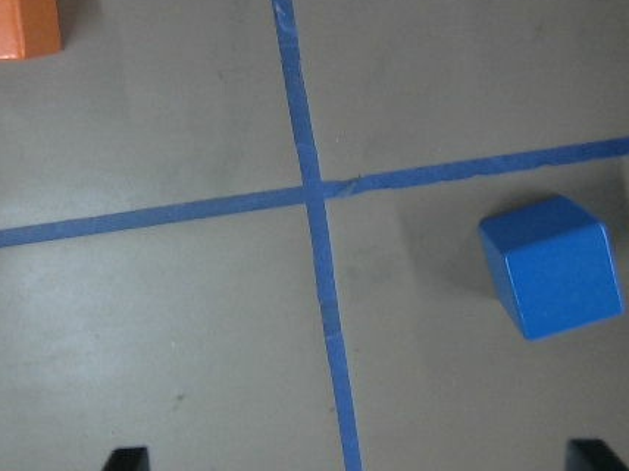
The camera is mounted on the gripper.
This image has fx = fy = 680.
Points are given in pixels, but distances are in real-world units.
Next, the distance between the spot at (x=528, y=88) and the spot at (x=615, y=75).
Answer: I'd say 4.4 cm.
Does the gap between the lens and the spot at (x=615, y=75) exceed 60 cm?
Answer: no
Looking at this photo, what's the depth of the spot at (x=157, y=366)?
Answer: Close to 39.1 cm.
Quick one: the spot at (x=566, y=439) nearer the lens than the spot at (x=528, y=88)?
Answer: no
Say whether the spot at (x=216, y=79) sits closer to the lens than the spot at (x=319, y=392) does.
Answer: yes
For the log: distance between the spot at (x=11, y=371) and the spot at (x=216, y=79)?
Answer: That's roughly 20.6 cm.
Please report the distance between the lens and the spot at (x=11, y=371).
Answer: Estimated at 39.1 cm.
